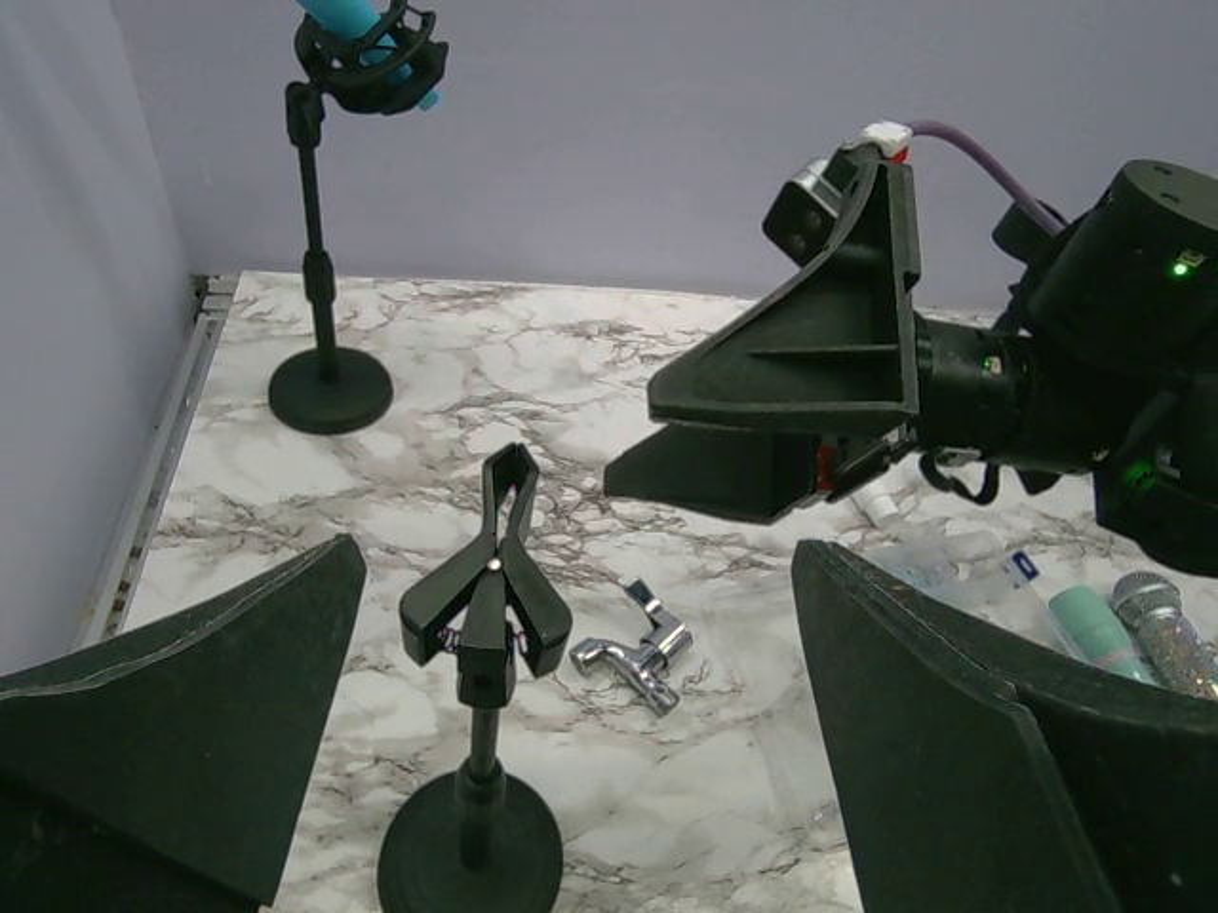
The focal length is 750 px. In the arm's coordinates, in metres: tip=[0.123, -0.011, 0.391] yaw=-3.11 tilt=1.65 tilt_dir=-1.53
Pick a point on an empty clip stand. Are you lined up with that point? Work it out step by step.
Empty clip stand: at (486, 723)
Where the gripper would land if lowered straight down: below the picture
Offset right in the picture ≈ -0.018 m
Offset up in the picture ≈ 0.041 m
Picture right, in the arm's axes = (cos(yaw), sin(yaw)) = (cos(-3.11), sin(-3.11)) = (-1.000, -0.032)
Picture up, in the arm's axes = (-sin(yaw), cos(yaw)) = (0.032, -1.000)
Move = offset right * picture right + offset up * picture up = -0.018 * (-1.000, -0.032) + 0.041 * (0.032, -1.000) = (0.019, -0.040) m
Goal = tip + move = (0.123, -0.011) + (0.019, -0.040) = (0.142, -0.051) m
Length of the move = sqrt(0.019^2 + (-0.040)^2) = 0.044 m
Lined up (within 0.02 m)? 0.044 >= 0.02, so no
